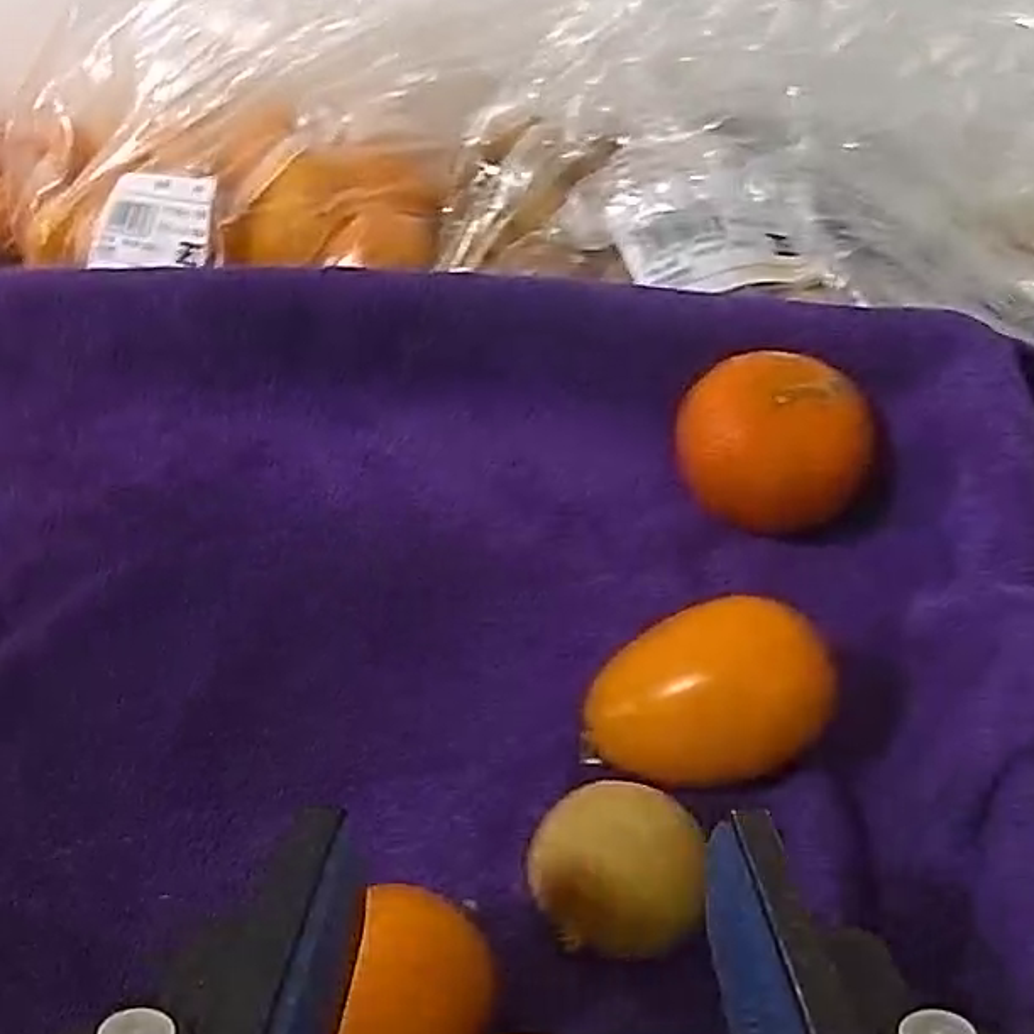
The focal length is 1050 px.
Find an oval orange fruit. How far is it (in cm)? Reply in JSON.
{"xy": [772, 434], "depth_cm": 20.5}
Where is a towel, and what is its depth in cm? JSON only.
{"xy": [246, 547], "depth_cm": 22.8}
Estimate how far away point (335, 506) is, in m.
0.236
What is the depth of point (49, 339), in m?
0.270
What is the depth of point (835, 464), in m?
0.204
